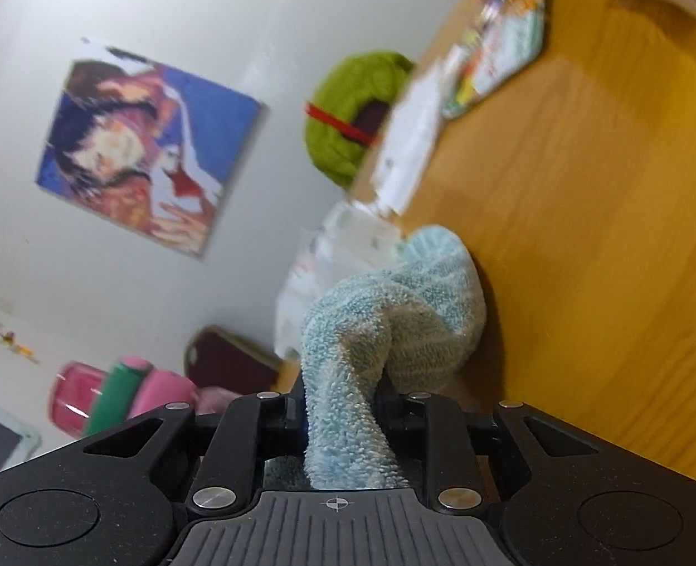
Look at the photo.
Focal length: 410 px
Pixel [428, 424] lies at roughly 8cm from the camera.
The straight-line distance between pixel [26, 299] and pixel [55, 250] is 37cm.
The distance from the camera to pixel [7, 314] exceeds that to pixel [14, 419] by 37cm.
The real-world distance between pixel [7, 314] and pixel [14, 419] is approximately 67cm.
The vector from pixel [126, 38] to pixel [428, 424] has a length of 186cm.
Relative to the camera, pixel [55, 250] sits at a depth of 159cm.
